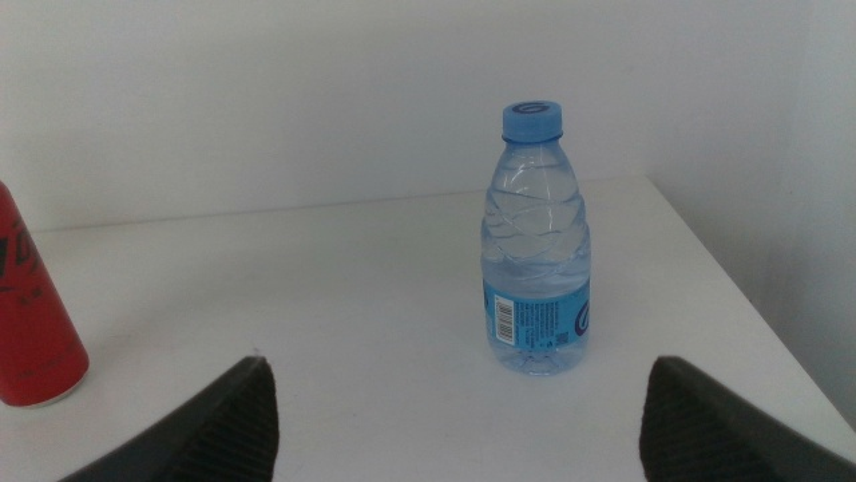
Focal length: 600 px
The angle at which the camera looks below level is 28 deg.
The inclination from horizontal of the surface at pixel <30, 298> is 84 deg.
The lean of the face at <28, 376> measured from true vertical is 5 deg.
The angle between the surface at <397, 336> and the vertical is 90 deg.
